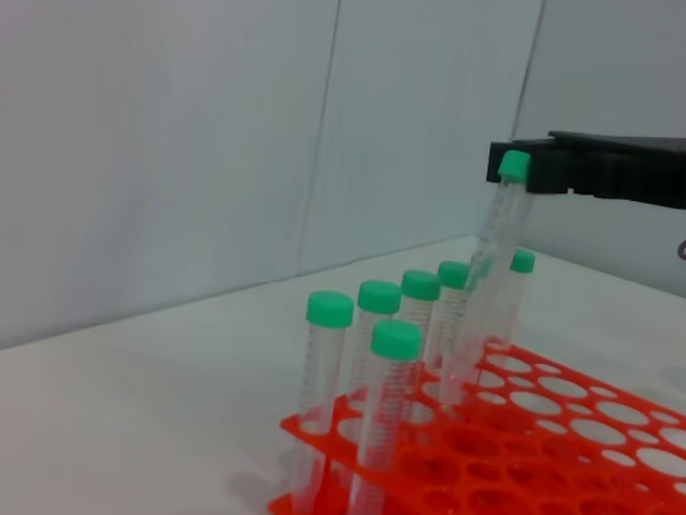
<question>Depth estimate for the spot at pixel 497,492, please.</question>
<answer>35.3 cm</answer>
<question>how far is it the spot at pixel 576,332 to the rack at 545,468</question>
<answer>36.6 cm</answer>
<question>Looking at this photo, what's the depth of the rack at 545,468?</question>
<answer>37.4 cm</answer>
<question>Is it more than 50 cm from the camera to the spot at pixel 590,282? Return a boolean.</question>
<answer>true</answer>
